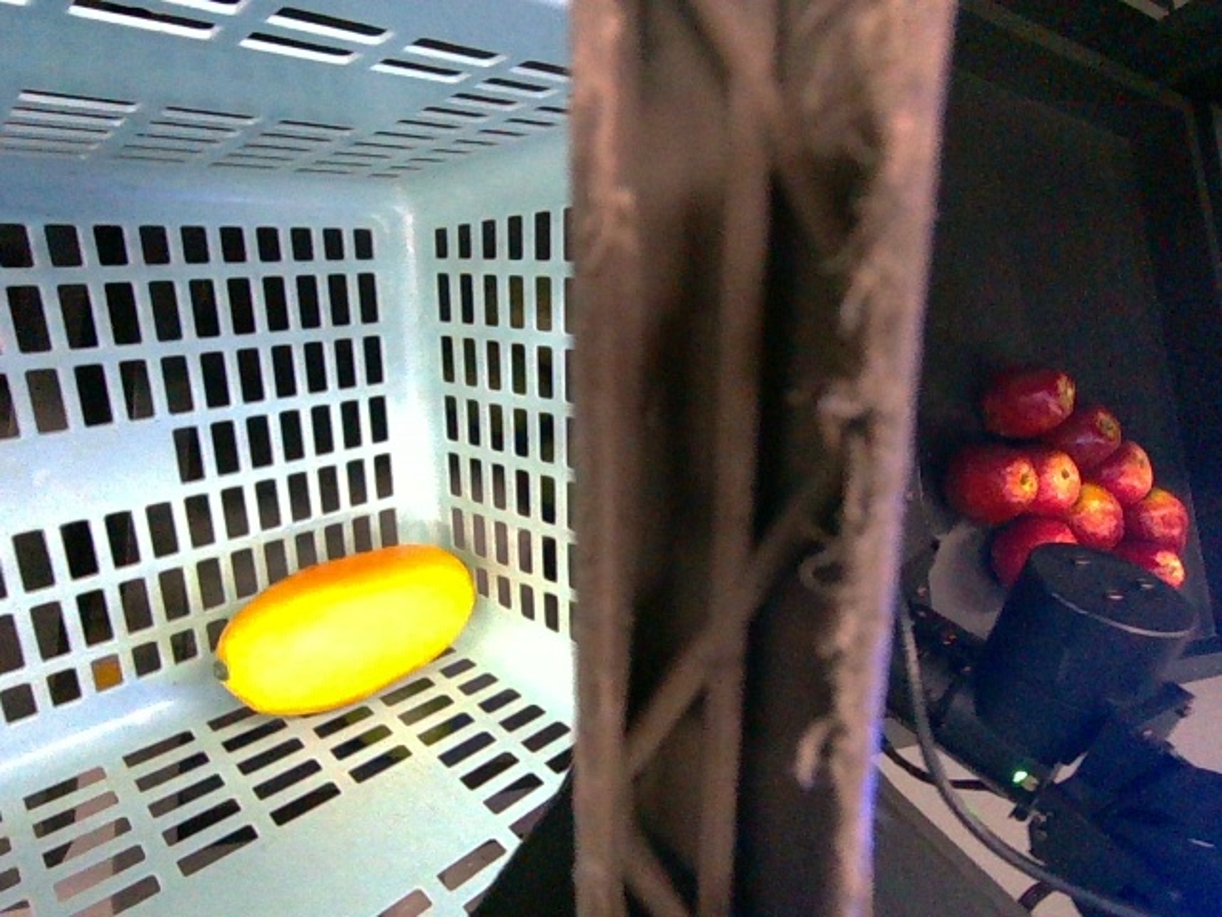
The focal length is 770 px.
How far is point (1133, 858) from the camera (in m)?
0.258
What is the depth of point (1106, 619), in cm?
26.3
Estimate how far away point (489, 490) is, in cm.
34.3
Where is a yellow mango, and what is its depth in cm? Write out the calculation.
Position in the image: (346, 627)
Edges: (219, 678), (472, 580)
Apparent span = sqrt((472 - 219)^2 + (678 - 580)^2) = 271 px
Physical span ≈ 11.0 cm
Depth = focal length * physical span / apparent span = 770 * 11.0 / 271 = 31.3 cm
